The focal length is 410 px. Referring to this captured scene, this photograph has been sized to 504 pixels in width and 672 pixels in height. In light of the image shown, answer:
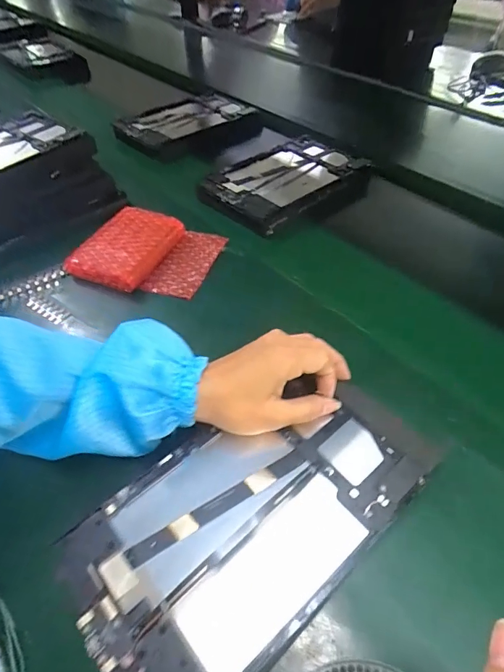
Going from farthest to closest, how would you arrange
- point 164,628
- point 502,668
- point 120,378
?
point 120,378 → point 164,628 → point 502,668

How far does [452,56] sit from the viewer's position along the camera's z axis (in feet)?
3.781

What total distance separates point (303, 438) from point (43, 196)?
51.6 centimetres

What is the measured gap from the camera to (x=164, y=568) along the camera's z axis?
265 mm

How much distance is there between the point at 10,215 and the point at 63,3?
170.9 centimetres

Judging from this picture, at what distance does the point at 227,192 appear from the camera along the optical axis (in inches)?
22.78

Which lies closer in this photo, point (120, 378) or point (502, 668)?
point (502, 668)

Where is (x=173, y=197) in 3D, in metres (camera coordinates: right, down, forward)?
(-0.122, -0.215, 0.671)

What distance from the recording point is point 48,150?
565 millimetres

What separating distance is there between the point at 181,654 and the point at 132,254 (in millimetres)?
390

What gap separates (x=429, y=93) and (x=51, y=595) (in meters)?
1.081

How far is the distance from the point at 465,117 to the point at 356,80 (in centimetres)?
31.8

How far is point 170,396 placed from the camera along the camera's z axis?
0.973ft

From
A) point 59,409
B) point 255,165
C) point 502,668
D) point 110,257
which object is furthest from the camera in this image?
point 255,165

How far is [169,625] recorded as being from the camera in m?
0.239

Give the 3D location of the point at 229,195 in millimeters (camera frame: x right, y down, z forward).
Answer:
(-28, -189, 575)

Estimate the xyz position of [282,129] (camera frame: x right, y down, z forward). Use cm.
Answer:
(6.0, -38.0, 78.5)

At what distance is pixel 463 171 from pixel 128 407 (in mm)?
807

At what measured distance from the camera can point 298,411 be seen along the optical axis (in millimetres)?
315

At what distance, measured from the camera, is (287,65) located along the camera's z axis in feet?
3.759

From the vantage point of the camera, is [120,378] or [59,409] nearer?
[120,378]

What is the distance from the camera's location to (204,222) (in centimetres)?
62.8

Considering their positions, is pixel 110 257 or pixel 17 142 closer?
pixel 110 257
